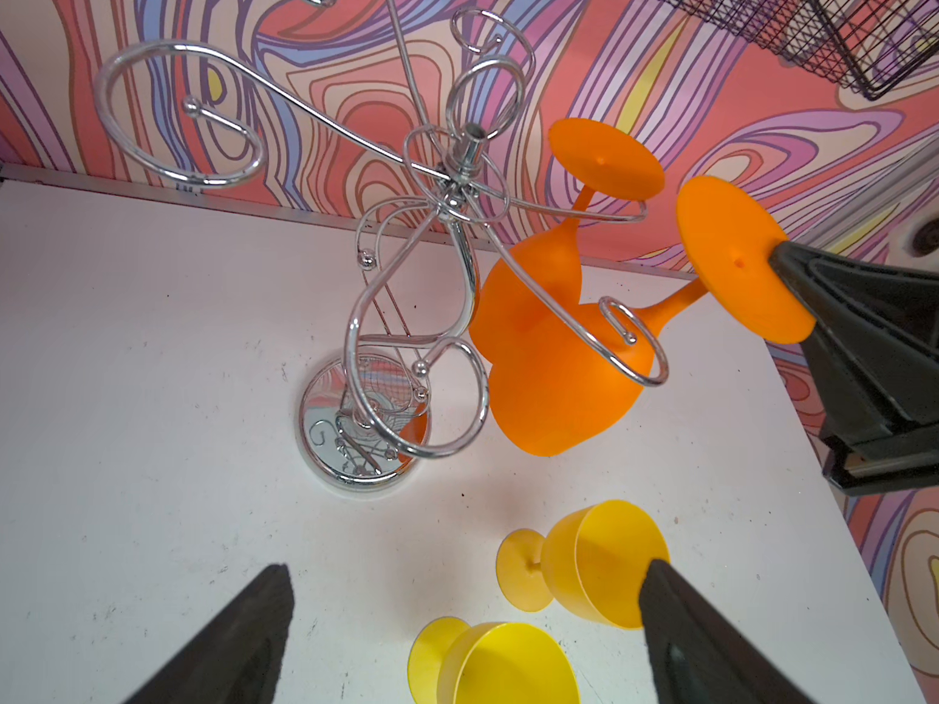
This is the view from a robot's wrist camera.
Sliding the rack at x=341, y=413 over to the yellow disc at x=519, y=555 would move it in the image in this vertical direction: down.
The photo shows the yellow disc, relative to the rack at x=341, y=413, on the right.
